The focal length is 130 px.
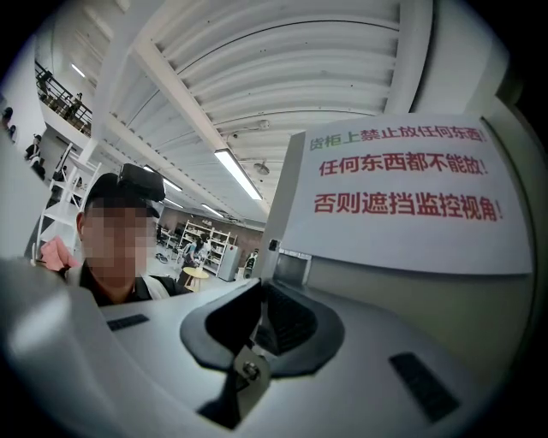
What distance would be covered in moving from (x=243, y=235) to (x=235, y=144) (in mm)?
3663

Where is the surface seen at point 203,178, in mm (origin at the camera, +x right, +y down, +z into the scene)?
(-1590, -967, 2857)

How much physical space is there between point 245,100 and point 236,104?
11.4 cm

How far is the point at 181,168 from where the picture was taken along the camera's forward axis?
2588 mm

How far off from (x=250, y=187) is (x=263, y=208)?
4.267 ft

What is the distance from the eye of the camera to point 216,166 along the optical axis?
2243 mm

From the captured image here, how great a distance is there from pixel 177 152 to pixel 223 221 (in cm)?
319.6

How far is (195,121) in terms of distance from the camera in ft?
3.611

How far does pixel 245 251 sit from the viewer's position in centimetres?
471.1

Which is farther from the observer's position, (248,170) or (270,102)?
(248,170)

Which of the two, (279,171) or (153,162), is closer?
(279,171)

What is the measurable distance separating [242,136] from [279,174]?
0.840 meters

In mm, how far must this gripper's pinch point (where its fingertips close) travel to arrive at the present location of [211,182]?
3323

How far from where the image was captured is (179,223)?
478.4cm

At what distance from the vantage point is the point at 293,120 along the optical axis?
42.39 inches

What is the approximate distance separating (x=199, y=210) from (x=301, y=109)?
4.933 metres

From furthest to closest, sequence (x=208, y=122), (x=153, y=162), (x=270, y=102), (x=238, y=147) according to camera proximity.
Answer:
(x=153, y=162), (x=238, y=147), (x=208, y=122), (x=270, y=102)

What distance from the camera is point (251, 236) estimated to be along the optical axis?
4.808 m

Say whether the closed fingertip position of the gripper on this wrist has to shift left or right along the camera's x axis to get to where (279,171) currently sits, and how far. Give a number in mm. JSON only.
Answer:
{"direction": "right", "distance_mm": 165}

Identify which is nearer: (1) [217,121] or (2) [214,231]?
(1) [217,121]

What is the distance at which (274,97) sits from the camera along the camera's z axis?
0.898 metres

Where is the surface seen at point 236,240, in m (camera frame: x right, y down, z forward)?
(-1.234, 0.848, 4.775)

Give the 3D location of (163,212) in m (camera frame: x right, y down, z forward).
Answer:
(-4.632, -0.258, 4.783)

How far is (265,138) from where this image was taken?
1.392 meters

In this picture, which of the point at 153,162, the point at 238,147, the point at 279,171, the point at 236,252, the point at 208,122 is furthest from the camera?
the point at 236,252

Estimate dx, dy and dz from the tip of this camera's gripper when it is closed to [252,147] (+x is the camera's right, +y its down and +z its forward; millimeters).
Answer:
(-223, -998, 1486)

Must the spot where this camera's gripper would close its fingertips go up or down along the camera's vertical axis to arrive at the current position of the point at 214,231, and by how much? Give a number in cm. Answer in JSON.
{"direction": "down", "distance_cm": 44.2}
